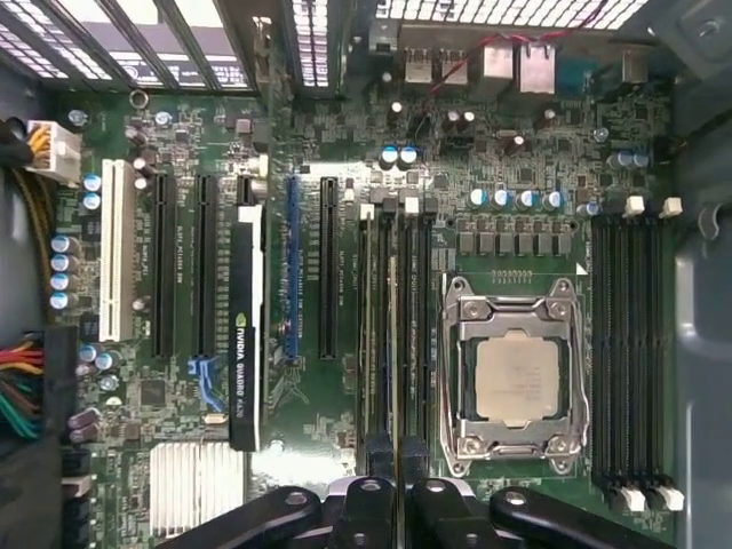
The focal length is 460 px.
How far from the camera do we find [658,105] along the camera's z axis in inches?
9.64

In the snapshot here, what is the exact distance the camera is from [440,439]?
231 mm

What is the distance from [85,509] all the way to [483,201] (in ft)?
0.812

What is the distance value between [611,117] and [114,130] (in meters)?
0.259

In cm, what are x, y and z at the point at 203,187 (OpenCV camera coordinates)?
(-7.8, -4.6, 21.9)

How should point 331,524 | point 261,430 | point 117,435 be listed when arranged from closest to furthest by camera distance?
1. point 331,524
2. point 261,430
3. point 117,435

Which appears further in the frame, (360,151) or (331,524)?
(360,151)

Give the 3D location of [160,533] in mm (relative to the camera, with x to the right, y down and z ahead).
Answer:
(-99, 123, 218)

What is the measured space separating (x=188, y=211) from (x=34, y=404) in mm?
110

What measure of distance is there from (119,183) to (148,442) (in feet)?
0.414

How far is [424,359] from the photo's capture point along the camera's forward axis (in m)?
0.231

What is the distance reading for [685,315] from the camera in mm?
239

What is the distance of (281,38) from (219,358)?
0.147 m

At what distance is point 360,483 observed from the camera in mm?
112

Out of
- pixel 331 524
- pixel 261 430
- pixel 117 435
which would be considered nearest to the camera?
pixel 331 524

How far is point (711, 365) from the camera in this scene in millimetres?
221

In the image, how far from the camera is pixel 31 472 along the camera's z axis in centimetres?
17.8

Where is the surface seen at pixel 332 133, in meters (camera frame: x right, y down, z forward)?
(-0.016, -0.076, 0.233)

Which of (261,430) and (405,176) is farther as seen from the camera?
(405,176)

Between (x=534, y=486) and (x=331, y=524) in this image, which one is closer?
(x=331, y=524)

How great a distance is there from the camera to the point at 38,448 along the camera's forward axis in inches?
7.23

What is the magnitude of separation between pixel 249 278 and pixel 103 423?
0.130 m

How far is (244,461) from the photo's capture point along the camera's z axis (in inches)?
8.68
